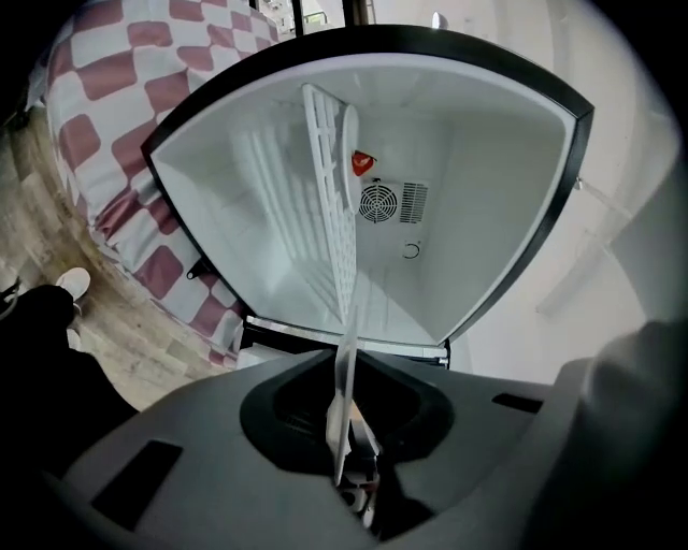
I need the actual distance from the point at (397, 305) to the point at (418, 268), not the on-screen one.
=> Roughly 0.131 meters
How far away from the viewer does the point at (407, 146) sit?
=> Roughly 0.228 meters
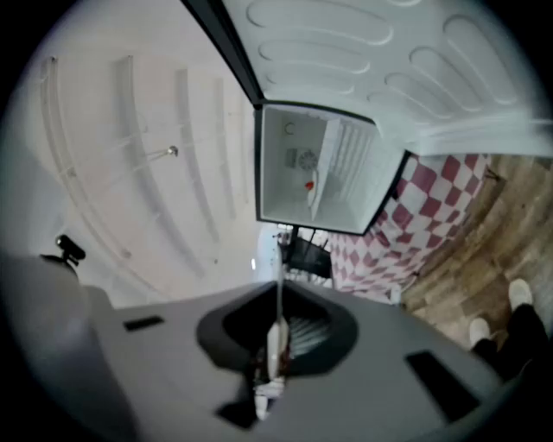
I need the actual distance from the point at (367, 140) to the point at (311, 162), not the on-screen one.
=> Roughly 0.258 meters
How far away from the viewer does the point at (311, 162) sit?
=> Roughly 0.527 meters
